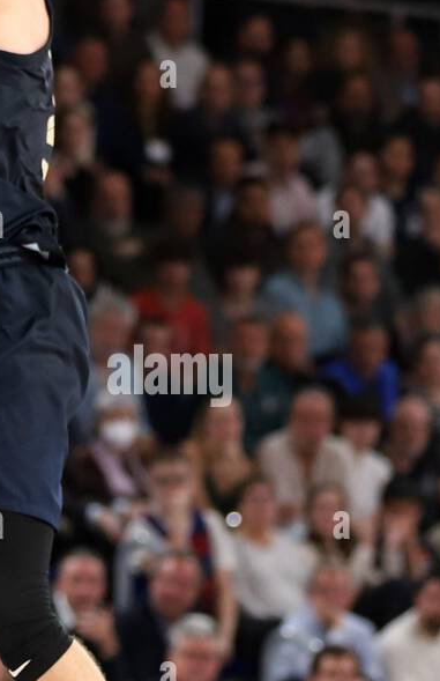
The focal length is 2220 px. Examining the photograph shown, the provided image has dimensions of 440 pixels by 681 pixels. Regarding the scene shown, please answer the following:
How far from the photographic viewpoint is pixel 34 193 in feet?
16.9

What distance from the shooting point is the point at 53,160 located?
12.3 meters

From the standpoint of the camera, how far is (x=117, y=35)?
13.3 meters

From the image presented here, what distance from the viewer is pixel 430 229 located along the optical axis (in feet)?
45.6

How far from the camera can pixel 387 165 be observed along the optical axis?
14.1 m

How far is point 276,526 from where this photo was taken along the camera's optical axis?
11.4 metres

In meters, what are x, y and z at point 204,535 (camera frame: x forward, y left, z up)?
(10.89, 0.07, -0.96)

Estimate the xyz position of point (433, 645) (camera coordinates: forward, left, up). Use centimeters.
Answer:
(1078, -104, -148)

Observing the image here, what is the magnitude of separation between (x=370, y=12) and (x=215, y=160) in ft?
8.57

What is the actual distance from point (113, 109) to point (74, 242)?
1.28 metres

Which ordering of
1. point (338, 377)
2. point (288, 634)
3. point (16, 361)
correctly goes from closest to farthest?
point (16, 361), point (288, 634), point (338, 377)

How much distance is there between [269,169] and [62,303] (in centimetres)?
853

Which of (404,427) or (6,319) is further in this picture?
(404,427)

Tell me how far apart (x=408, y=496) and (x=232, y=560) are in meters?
1.34

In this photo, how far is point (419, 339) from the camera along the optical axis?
1310cm

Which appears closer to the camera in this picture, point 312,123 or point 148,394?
point 148,394

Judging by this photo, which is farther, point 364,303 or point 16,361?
point 364,303

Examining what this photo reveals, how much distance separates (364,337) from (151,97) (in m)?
1.96

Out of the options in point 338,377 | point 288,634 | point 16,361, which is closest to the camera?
point 16,361

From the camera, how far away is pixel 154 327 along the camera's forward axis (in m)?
11.8

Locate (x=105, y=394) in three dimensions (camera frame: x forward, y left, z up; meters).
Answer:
(11.37, 0.59, -0.28)

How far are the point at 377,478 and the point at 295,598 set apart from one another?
130 cm

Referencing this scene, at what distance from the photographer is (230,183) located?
43.5ft
